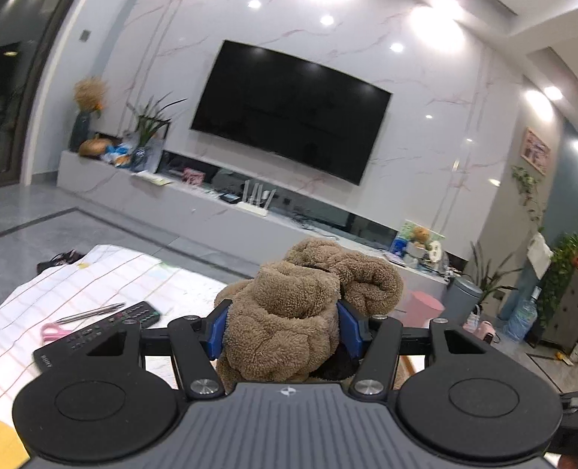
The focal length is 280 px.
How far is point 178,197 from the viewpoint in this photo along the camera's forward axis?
1.637 m

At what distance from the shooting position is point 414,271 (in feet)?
5.653

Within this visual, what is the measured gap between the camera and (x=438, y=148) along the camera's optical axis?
1730 millimetres

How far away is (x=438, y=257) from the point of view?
1830 mm

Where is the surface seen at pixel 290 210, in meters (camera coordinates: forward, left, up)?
(1.900, -0.010, 0.163)

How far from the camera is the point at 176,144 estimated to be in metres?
1.802

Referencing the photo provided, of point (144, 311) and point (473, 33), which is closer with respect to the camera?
point (144, 311)

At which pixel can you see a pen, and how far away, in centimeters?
(92, 313), 32.7 centimeters

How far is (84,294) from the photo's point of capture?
1.156 ft

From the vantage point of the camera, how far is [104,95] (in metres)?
1.687

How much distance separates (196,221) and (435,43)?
7.051ft

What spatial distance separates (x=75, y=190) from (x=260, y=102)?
59.55 inches

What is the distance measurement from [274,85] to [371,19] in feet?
3.025

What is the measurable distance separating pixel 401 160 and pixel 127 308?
1842 mm

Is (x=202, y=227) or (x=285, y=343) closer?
(x=285, y=343)

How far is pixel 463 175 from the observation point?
5.795 feet

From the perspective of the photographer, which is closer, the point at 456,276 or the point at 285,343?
the point at 285,343

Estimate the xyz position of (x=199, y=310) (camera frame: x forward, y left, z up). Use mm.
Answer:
(459, 156, -131)

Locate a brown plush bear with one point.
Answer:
(287,318)
